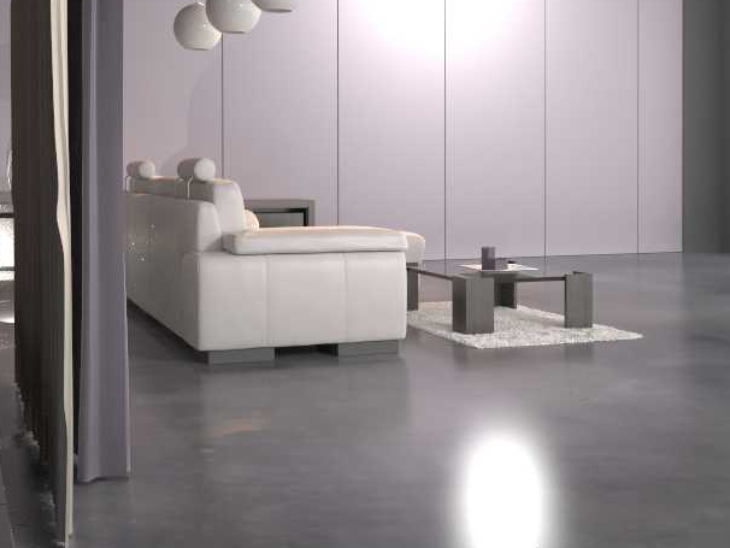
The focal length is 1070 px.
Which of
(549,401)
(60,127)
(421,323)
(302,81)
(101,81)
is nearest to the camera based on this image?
(60,127)

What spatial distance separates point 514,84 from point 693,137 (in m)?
2.00

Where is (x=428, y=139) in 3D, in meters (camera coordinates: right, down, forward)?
(0.55, -1.18, 9.27)

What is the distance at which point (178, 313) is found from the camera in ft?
15.4

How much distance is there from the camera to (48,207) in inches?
97.9

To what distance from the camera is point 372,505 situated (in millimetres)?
2617

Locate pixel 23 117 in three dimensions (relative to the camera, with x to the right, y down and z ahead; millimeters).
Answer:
(-1122, -513, 3441)

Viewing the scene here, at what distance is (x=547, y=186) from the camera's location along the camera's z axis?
32.0 feet

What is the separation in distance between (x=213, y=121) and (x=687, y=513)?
21.5ft

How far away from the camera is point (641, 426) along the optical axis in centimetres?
341

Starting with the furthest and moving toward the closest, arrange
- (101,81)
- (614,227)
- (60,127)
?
(614,227) → (101,81) → (60,127)

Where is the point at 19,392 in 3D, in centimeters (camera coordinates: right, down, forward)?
(-125, 43, 388)

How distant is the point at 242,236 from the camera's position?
14.5 feet

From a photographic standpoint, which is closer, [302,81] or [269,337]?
[269,337]

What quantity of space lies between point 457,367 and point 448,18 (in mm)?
5528

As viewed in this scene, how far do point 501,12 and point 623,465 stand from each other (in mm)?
7057

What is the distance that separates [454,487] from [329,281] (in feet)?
6.19

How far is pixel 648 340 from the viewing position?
5.09 m

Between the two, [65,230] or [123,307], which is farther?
[123,307]

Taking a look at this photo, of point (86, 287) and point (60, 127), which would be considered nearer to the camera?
point (60, 127)

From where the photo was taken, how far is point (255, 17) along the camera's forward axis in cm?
573

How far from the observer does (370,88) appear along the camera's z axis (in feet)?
29.6

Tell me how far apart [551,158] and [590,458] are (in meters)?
6.95
